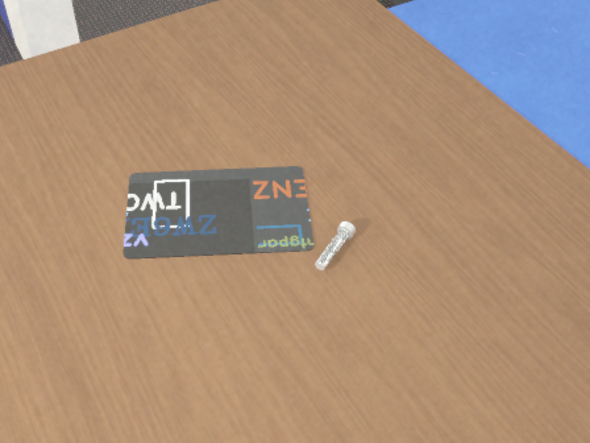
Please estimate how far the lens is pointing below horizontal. 49°
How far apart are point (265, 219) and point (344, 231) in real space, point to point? 1.5 inches
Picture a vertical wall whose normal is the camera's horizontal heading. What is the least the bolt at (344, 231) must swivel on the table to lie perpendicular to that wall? 28°
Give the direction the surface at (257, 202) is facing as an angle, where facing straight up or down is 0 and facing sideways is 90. 0°
